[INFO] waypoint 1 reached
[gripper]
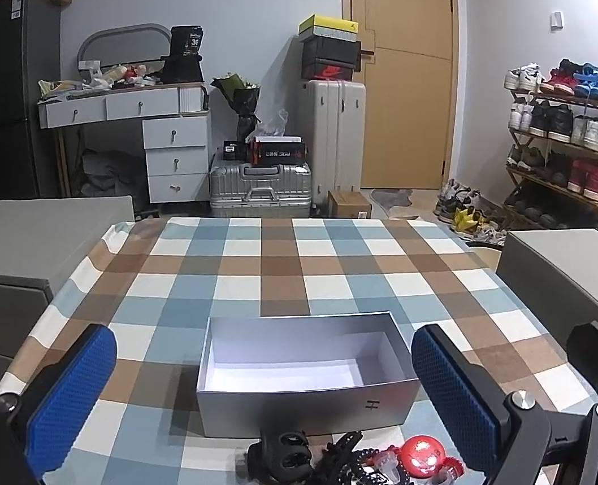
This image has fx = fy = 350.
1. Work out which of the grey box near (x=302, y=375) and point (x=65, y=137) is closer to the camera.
The grey box near (x=302, y=375)
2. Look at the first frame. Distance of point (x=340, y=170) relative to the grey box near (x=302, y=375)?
5.2 feet
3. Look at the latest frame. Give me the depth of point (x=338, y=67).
5.6 feet
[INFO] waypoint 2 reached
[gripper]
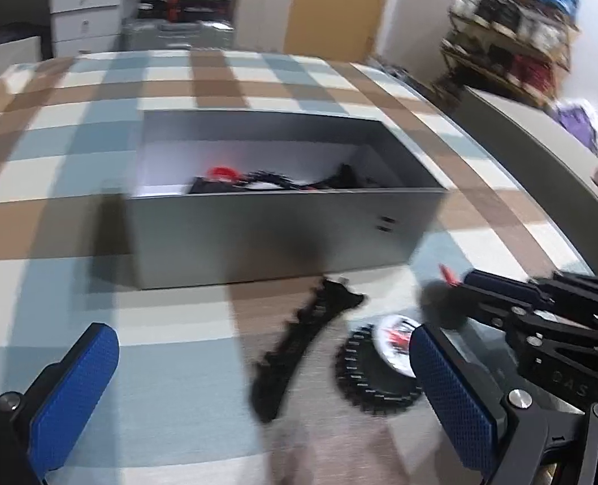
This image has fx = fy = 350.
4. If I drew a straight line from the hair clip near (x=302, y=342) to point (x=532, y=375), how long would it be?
0.4 feet
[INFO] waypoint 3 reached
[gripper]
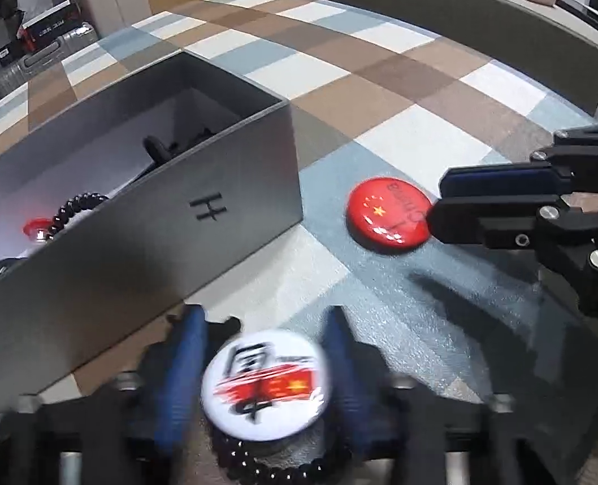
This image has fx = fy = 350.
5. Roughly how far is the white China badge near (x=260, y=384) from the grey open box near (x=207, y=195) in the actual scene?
0.2 feet
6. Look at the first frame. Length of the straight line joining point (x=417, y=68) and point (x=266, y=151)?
4.6 feet
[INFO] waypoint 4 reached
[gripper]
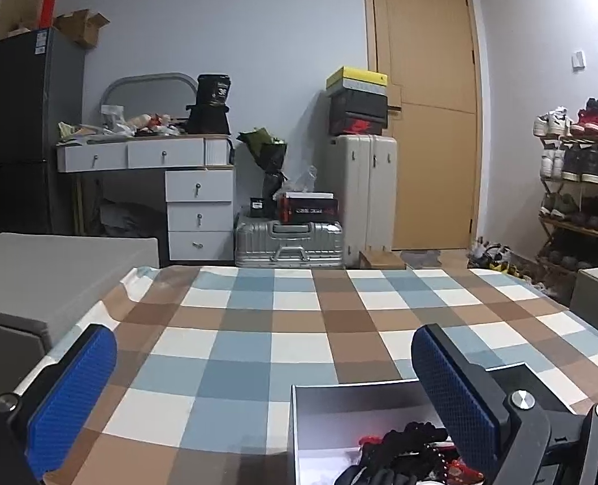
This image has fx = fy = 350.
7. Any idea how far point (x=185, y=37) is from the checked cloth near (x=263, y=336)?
6.9 feet
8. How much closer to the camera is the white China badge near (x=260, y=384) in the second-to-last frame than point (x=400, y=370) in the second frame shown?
0.2 feet
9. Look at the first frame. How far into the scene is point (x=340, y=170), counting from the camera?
6.0 feet
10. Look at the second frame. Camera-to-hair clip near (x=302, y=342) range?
0.6 feet
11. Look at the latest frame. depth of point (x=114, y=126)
5.1 feet
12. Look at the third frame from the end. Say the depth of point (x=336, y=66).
1.9 feet
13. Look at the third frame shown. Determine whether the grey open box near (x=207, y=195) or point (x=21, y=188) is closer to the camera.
The grey open box near (x=207, y=195)
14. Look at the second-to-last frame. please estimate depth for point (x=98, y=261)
0.3 feet
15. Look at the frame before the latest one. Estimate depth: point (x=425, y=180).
0.6 feet
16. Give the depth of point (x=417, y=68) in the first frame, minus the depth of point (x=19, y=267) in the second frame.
6.5 feet
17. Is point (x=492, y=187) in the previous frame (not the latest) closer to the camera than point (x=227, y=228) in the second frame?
Yes
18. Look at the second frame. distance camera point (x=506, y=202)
1.2 feet
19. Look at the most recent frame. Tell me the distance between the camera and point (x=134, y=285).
1.5 feet
